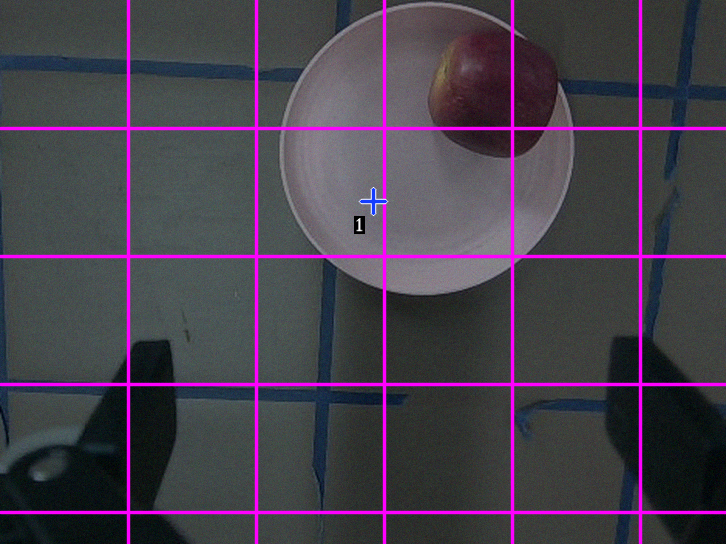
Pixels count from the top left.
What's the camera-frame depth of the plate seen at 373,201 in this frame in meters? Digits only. 0.509
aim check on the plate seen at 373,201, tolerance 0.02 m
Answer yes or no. No.
